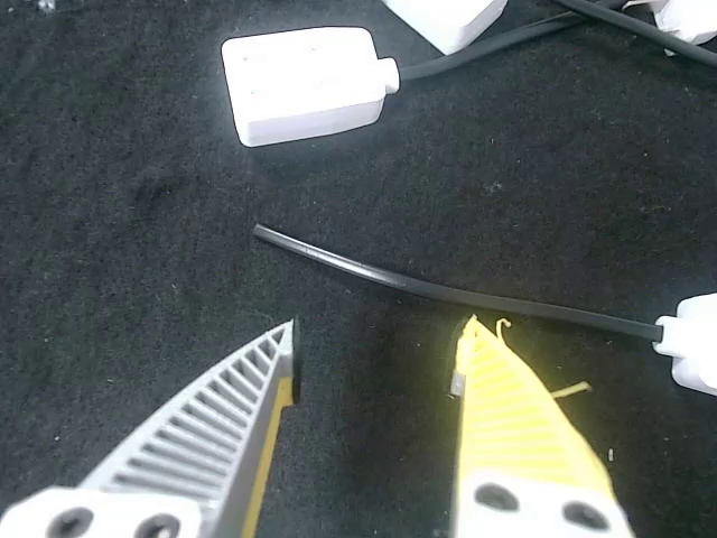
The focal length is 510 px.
object length the outlet socket: 5.5 cm
the outlet socket depth: 15.6 cm
